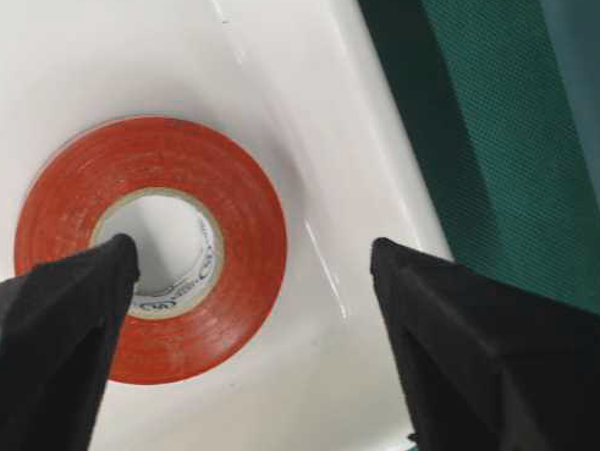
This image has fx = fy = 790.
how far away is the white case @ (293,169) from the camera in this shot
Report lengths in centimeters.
About 24.3 centimetres.
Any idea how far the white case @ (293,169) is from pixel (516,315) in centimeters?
About 14.3 centimetres.
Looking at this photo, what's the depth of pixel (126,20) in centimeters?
About 22.4 centimetres.
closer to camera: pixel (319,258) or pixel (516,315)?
Pixel (516,315).
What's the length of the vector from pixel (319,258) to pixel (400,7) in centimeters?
About 8.0 centimetres.
